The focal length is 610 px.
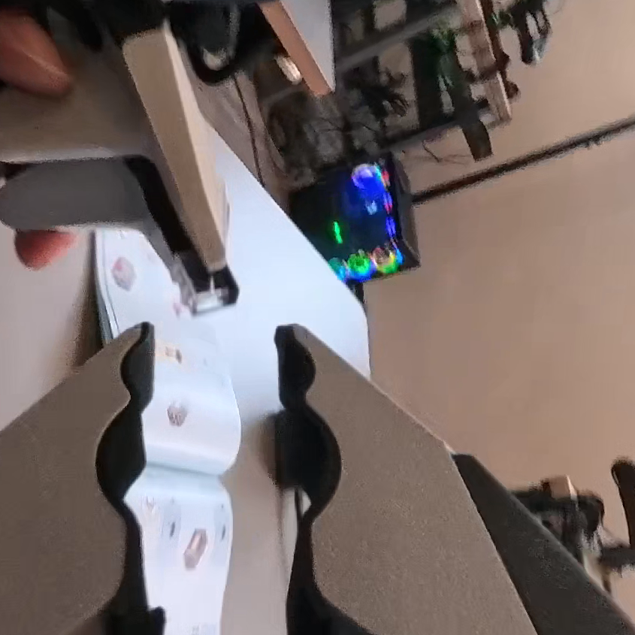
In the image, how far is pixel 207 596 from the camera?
376mm

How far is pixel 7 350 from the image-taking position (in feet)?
0.946

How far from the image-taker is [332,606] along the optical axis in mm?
69

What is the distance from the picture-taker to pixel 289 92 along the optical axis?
2885mm

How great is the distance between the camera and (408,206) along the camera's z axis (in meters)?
2.842
